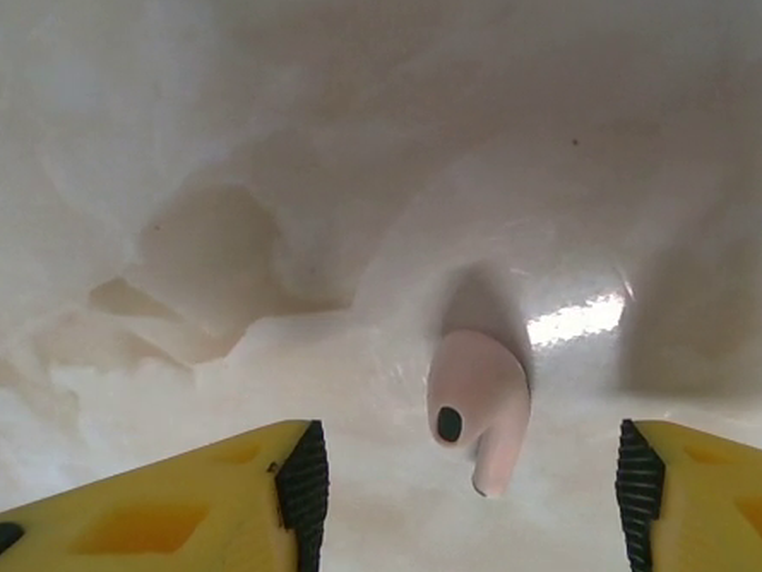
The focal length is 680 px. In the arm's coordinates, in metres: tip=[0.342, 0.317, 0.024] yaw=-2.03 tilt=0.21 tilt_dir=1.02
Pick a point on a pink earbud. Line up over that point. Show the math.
Pink earbud: pixel (480, 408)
Spot straight below the gripper: (479, 433)
Offset right in the picture ≈ 0.001 m
Offset up in the picture ≈ 0.007 m
Picture right, in the arm's axes = (cos(yaw), sin(yaw)) = (cos(-2.03), sin(-2.03)) = (-0.443, -0.896)
Picture up, in the arm's axes = (-sin(yaw), cos(yaw)) = (0.896, -0.443)
Move = offset right * picture right + offset up * picture up = 0.001 * (-0.443, -0.896) + 0.007 * (0.896, -0.443) = (0.006, -0.004) m
Goal = tip + move = (0.342, 0.317) + (0.006, -0.004) = (0.348, 0.313) m
Length of the move = sqrt(0.006^2 + (-0.004)^2) = 0.007 m
Already lined up (within 0.02 m)? 0.007 < 0.02, so yes
